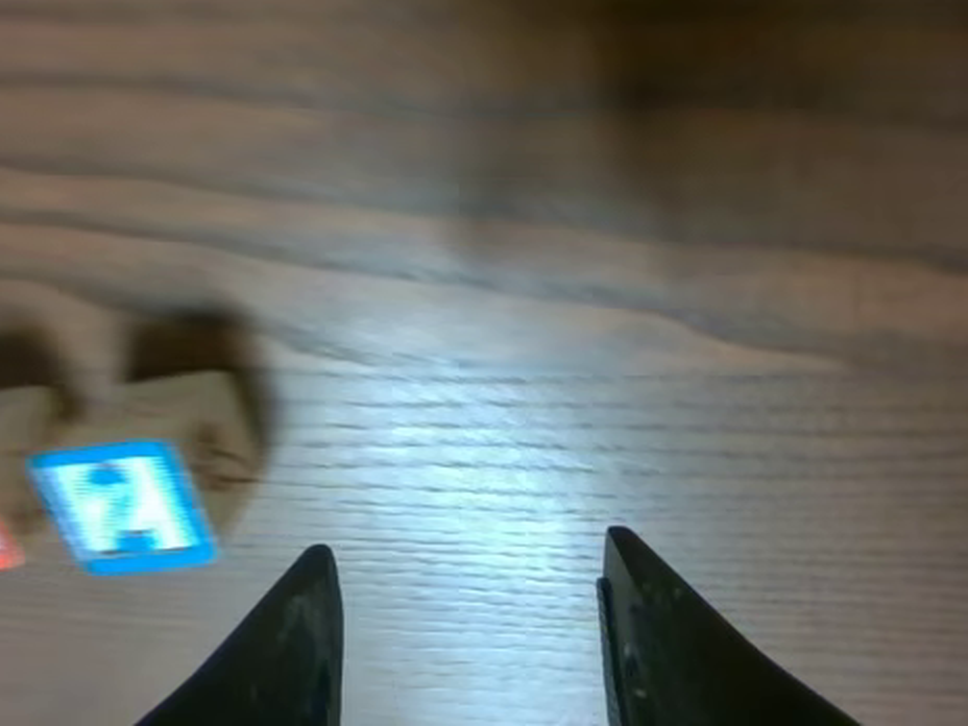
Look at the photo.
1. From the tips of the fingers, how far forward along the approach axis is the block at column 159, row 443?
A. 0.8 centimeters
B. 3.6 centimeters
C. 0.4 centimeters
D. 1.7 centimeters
B
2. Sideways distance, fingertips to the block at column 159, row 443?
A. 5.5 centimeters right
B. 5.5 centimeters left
B
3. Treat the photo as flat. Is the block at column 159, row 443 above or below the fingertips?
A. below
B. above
B
